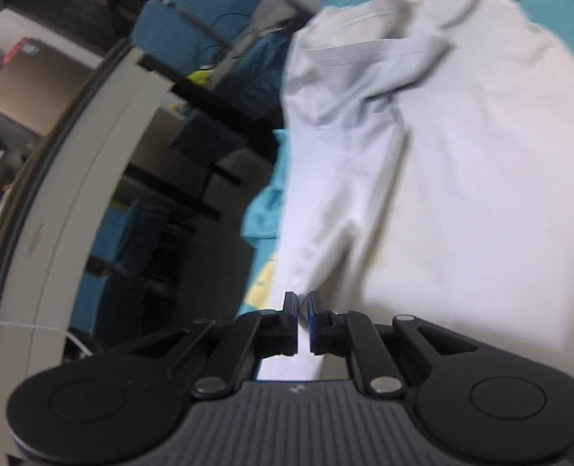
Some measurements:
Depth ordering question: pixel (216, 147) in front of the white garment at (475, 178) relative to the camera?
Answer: no
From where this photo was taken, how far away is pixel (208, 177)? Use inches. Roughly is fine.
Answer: 75 inches
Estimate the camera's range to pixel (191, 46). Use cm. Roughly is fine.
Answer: 112 centimetres
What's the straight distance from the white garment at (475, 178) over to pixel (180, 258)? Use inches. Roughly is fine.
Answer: 72 inches
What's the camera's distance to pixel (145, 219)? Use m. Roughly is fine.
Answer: 1.59 metres
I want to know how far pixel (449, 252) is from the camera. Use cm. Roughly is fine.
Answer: 16 centimetres
